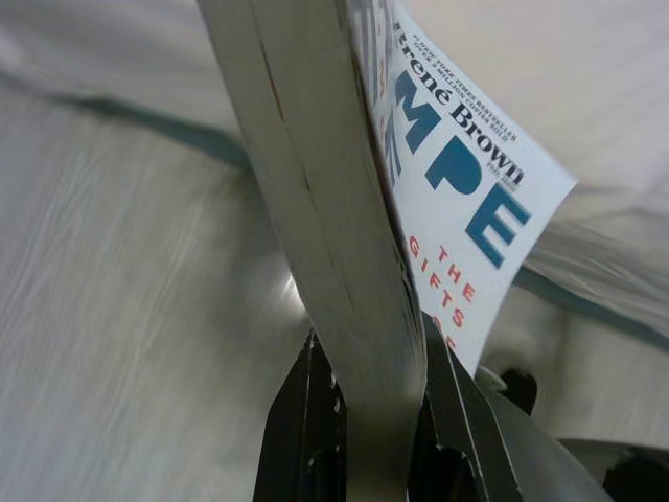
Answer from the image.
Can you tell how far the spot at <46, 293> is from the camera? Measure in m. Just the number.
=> 0.641
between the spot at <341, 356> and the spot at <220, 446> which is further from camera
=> spot at <220, 446>
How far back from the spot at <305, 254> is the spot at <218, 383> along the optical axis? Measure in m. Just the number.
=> 0.590
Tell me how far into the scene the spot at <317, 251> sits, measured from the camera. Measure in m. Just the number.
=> 0.061
